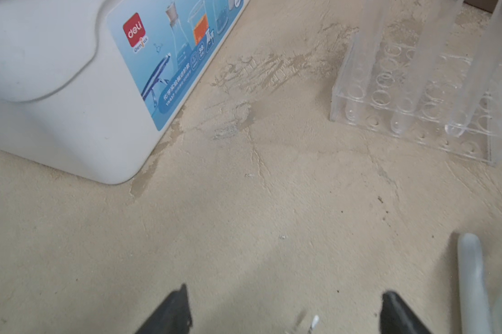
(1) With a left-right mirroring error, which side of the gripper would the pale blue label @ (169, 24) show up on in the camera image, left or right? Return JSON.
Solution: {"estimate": "right"}
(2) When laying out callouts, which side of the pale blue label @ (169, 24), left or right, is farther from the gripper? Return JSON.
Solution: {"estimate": "left"}
